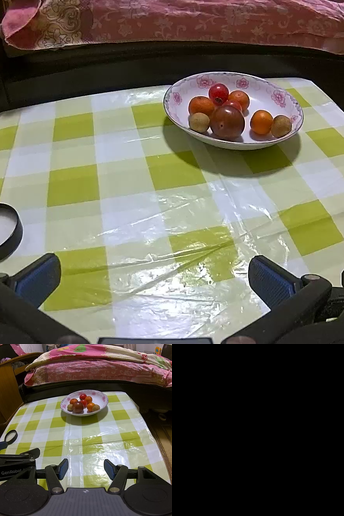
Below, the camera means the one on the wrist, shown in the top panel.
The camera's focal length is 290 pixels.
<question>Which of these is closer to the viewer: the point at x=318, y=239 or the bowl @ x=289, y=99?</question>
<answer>The point at x=318, y=239</answer>
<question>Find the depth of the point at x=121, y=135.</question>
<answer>About 36.4 cm</answer>
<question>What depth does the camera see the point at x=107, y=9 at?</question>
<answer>About 38.2 cm</answer>
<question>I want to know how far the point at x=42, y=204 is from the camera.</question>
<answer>About 27.4 cm</answer>
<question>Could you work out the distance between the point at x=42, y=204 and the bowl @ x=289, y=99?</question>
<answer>About 34.3 cm</answer>
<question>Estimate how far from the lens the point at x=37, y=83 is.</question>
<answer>About 40.5 cm</answer>
